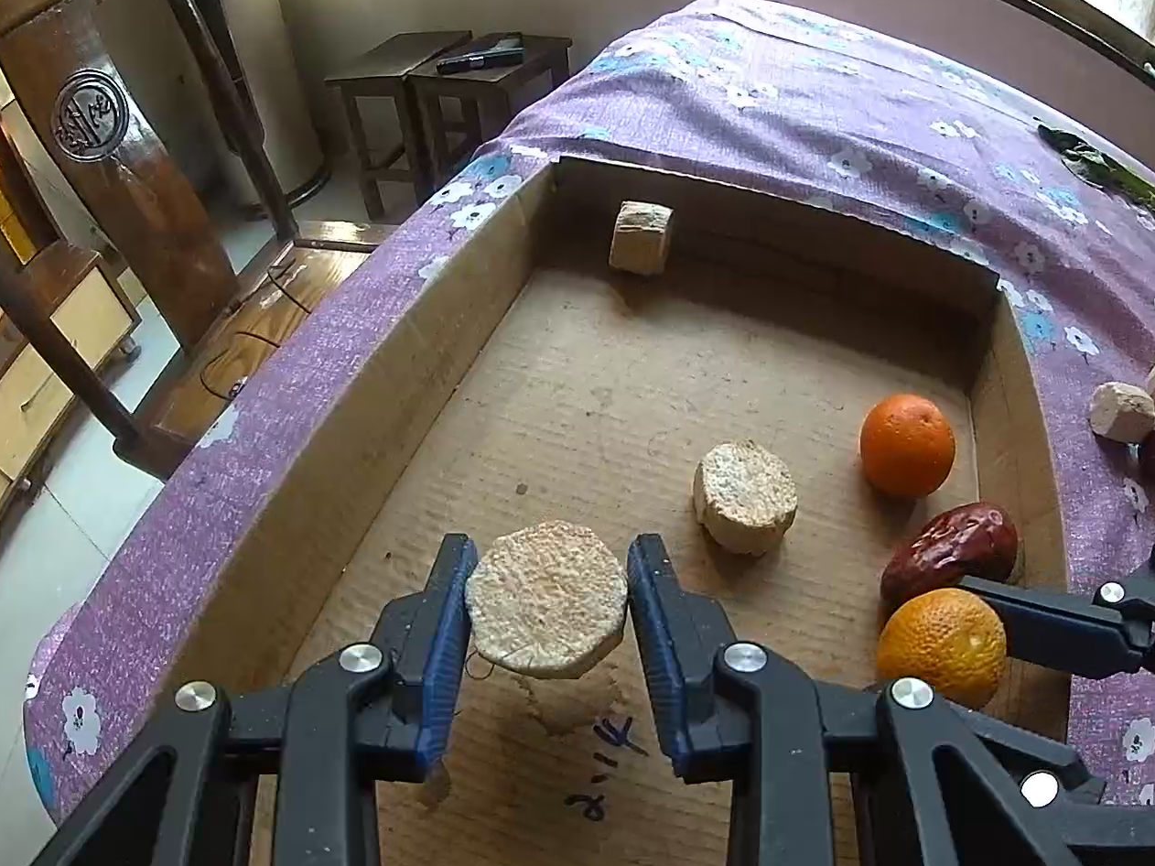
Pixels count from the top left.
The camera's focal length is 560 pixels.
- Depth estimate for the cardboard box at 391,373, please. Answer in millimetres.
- Measured from the camera, the cardboard box at 391,373 is 163 mm away.
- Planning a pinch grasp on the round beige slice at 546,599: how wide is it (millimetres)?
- The width across the round beige slice at 546,599 works out to 31 mm.
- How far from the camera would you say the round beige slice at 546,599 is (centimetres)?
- Relative to the camera, the round beige slice at 546,599 sits at a depth of 10.2 cm.
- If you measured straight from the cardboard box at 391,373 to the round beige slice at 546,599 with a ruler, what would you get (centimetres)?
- Going straight from the cardboard box at 391,373 to the round beige slice at 546,599 covers 9.0 cm.
